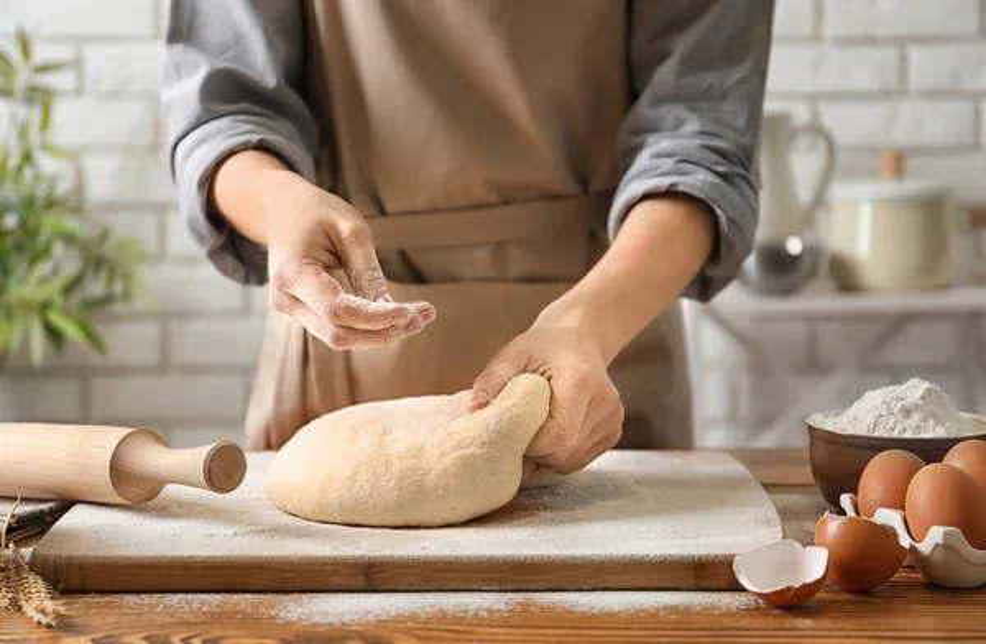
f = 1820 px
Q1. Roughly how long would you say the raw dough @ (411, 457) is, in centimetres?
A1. 17.8 centimeters

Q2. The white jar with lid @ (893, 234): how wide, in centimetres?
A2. 14.5 centimeters

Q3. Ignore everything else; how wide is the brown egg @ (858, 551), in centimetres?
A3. 3.9 centimeters

